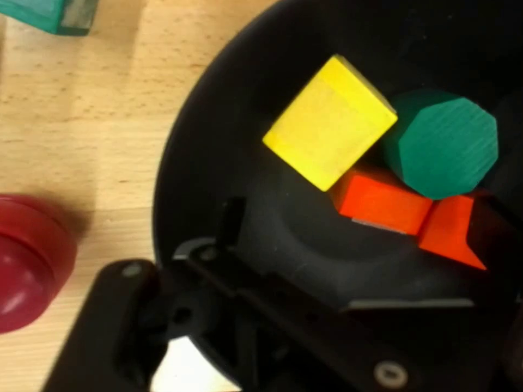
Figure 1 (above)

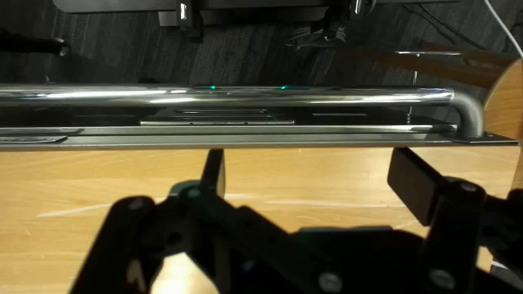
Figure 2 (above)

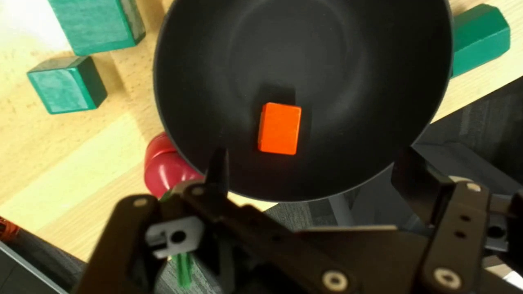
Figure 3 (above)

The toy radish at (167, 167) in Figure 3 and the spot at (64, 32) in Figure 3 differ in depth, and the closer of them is the spot at (64, 32) in Figure 3.
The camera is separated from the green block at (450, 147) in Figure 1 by 144 millimeters.
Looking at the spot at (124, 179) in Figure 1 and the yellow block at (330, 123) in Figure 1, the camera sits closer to the yellow block at (330, 123) in Figure 1.
